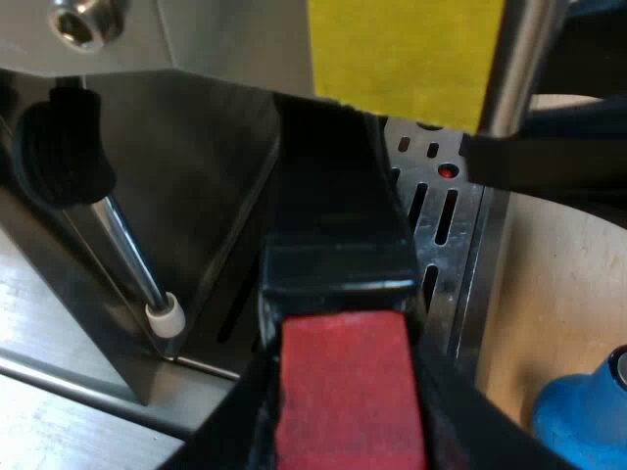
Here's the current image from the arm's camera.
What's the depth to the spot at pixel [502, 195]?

11.9 inches

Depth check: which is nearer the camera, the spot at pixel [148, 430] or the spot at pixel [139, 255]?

the spot at pixel [139, 255]

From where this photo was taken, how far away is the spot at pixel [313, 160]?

4.2 inches

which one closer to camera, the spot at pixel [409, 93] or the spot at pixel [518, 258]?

the spot at pixel [409, 93]

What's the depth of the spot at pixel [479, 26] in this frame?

2.9 inches

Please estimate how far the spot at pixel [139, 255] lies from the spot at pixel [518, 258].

9.0 inches

